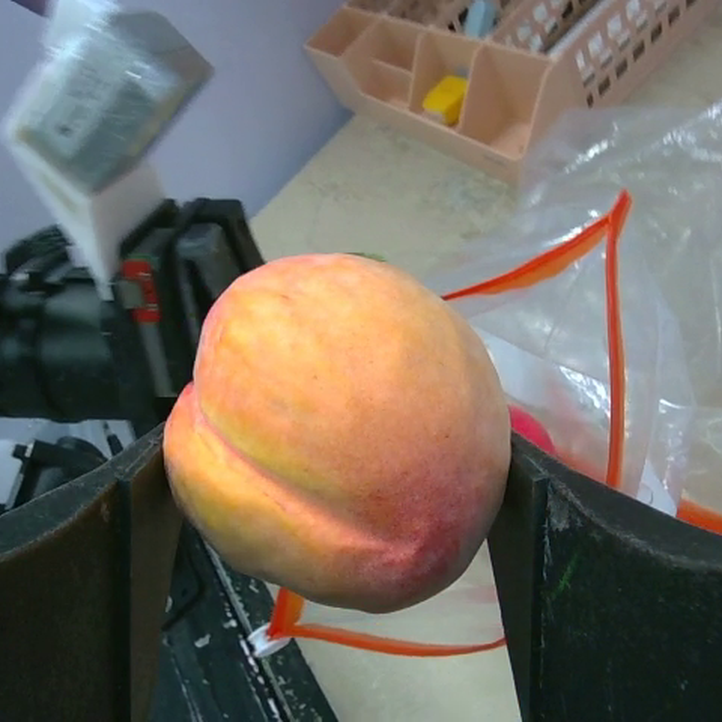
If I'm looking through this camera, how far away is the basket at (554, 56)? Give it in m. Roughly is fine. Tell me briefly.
About 0.45 metres from the camera.
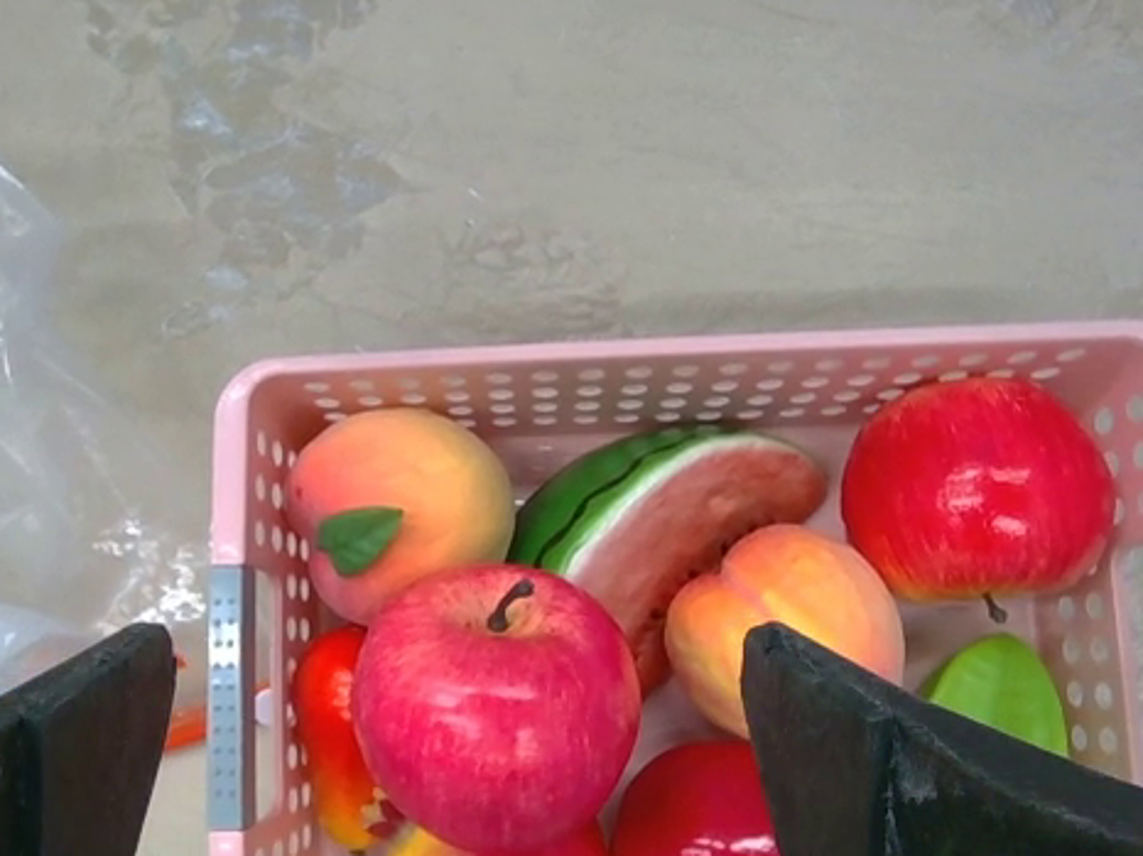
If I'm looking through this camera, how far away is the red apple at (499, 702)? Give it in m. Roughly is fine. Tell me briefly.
About 0.24 metres from the camera.
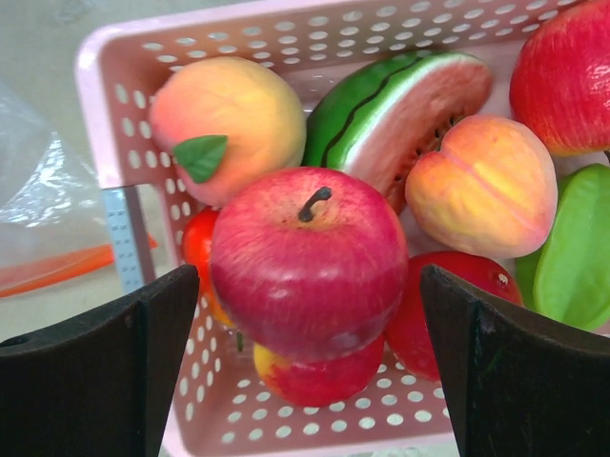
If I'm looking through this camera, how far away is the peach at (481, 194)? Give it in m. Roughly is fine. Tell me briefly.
About 0.17 metres from the camera.
